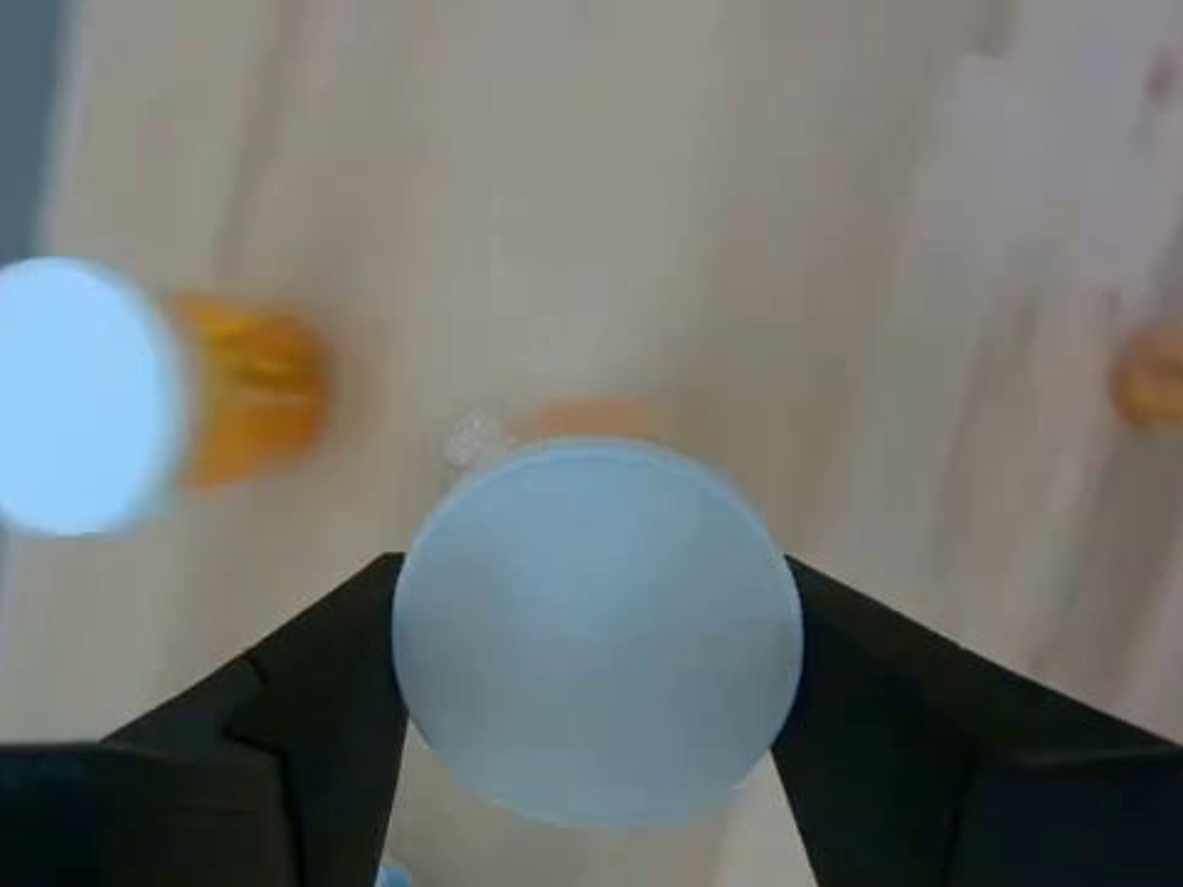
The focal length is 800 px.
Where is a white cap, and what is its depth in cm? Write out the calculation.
Position in the image: (439, 737)
Edges: (596, 434), (596, 826)
Size in the image = 826 - 434 = 392 px
True size ≈ 4.5 cm
Distance from the camera = focal length * true size / size in the image = 800 * 4.5 / 392 = 9.2 cm
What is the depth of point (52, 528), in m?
0.204
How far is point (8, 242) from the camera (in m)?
1.231
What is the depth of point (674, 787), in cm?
8.9
